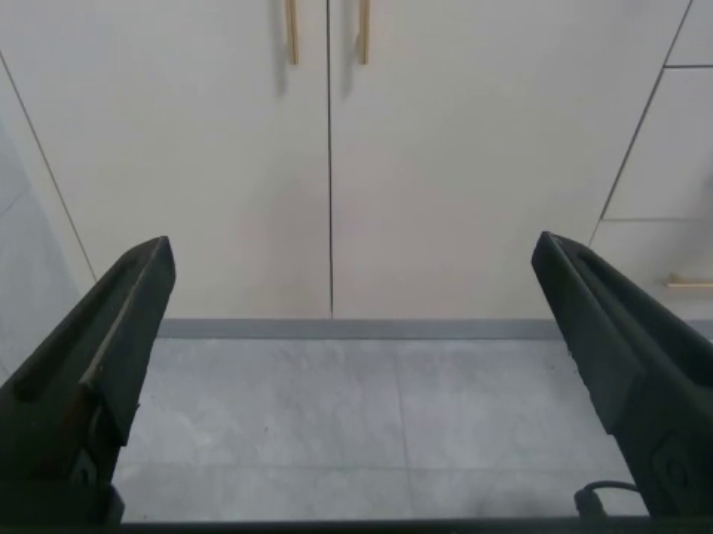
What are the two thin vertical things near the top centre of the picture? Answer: Cabinet door handles
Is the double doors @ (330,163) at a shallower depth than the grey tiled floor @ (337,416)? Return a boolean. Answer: true
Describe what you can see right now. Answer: Your two gripper fingers are in front of closed, pale cabinet doors above a tiled floor, with drawers off to the right and a bit of dark cable at the lower right.
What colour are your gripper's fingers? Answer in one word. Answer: Black
